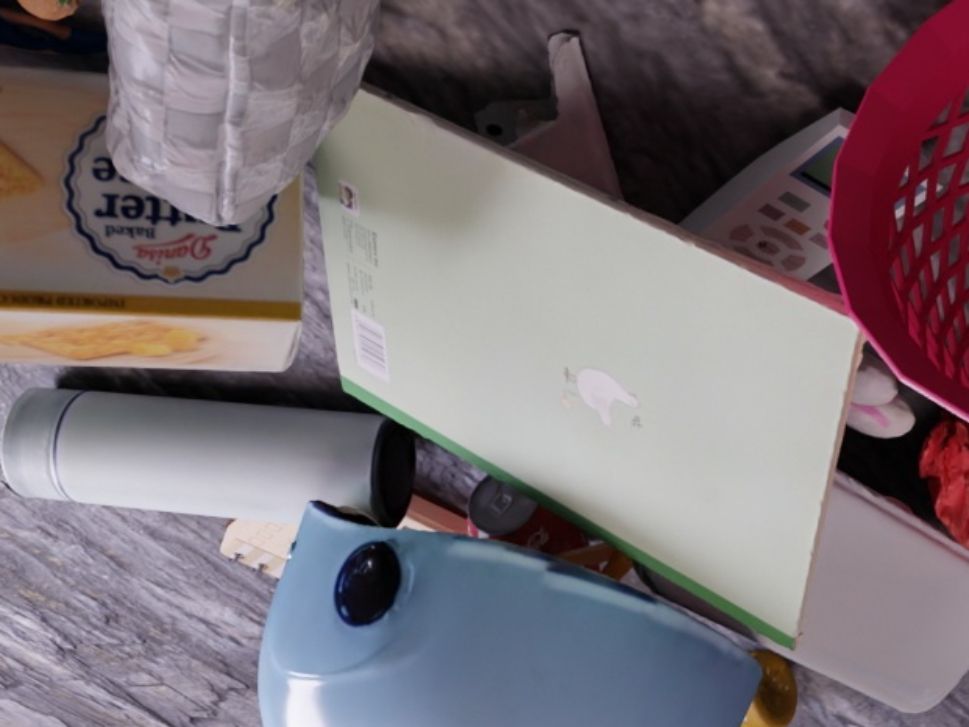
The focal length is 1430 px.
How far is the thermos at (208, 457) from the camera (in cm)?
80.9
